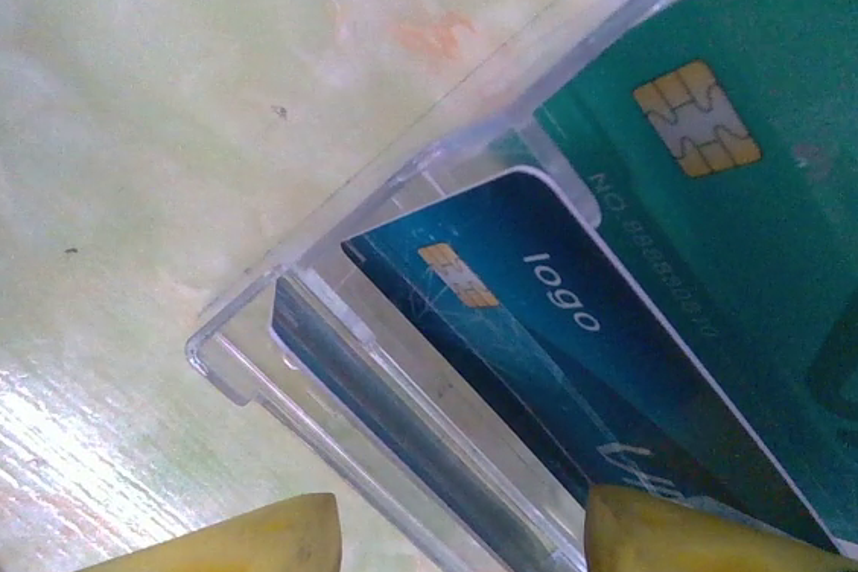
If this photo were flipped vertically, which side of the blue credit card near column 539, row 330 would the teal card near column 752, row 148 appear on, left or right?
right
Suppose a robot must pull the teal card near column 752, row 148, not push it, so it lines up with the image centre. Which side of the teal card near column 752, row 148 should the gripper hold, right or left?
left
In a top-to-bottom list of what's in the photo, would the blue credit card near column 539, row 330 be placed ahead of the teal card near column 752, row 148?
no
